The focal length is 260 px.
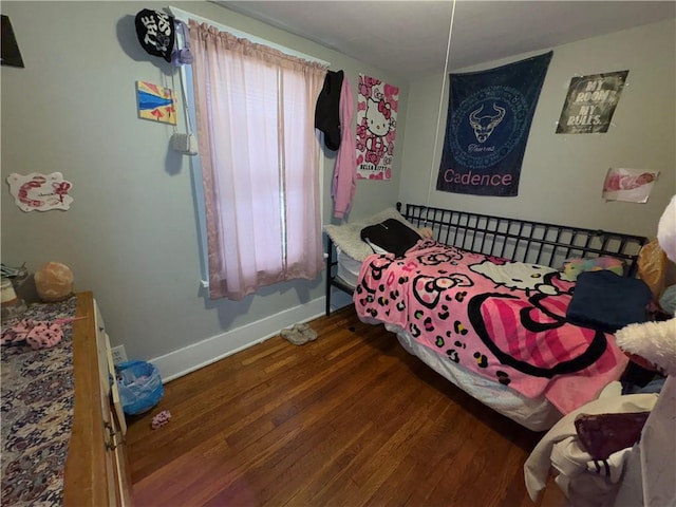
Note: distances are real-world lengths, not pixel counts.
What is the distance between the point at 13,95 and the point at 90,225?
580mm

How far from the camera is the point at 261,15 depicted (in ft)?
5.26

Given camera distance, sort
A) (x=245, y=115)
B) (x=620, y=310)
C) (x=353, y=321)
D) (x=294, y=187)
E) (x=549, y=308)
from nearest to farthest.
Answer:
(x=620, y=310) < (x=549, y=308) < (x=245, y=115) < (x=294, y=187) < (x=353, y=321)

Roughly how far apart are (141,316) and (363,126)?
230 centimetres

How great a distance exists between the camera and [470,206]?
98.5 inches

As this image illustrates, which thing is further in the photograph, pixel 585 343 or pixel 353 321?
pixel 353 321

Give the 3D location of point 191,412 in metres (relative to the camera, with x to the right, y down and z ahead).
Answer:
(-0.87, 0.95, 1.54)

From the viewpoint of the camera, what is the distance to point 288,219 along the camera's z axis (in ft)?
6.68

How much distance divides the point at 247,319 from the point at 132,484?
1.07 m

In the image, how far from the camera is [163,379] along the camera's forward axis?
5.71 ft

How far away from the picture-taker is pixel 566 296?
1.51 m

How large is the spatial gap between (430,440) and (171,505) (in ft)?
4.16

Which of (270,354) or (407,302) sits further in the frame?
(270,354)

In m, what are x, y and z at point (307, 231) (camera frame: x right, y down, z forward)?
(-0.25, -0.18, 2.14)

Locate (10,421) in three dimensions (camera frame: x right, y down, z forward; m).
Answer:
(-0.77, 0.40, 0.61)

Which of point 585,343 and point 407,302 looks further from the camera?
point 407,302

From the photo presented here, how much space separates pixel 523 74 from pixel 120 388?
3.45 metres

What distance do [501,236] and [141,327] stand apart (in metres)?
2.86

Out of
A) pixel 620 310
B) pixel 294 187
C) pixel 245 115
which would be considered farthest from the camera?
pixel 294 187

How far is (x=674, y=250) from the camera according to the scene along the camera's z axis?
1.27 ft

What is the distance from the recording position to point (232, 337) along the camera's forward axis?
2020mm

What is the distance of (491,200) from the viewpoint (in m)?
2.37

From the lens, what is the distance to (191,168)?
1579 mm
